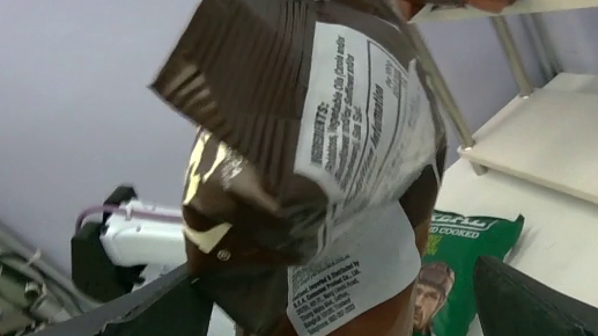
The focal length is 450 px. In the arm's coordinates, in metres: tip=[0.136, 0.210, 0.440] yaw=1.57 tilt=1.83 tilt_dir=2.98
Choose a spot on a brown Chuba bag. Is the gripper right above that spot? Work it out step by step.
Brown Chuba bag: pixel (293, 70)
Spot straight below the gripper: below the image
Offset right in the image ≈ 0.025 m
Offset up in the image ≈ -0.005 m (as if seen from straight overhead; perspective puts the point's pixel above the landing spot)
Image right, in the arm's axes = (cos(yaw), sin(yaw)) = (cos(1.57), sin(1.57)) = (0.001, 1.000)
Image up, in the arm's axes = (-sin(yaw), cos(yaw)) = (-1.000, 0.001)
Move = offset right × image right + offset up × image up = 0.025 × (0.001, 1.000) + (-0.005) × (-1.000, 0.001) = (0.005, 0.025) m
Target = tip + move = (0.136, 0.210) + (0.005, 0.025) = (0.141, 0.235) m
Distance to move = √(0.005² + 0.025²) = 0.025 m
Lined up (within 0.02 m)? 0.025 ≥ 0.02, so no
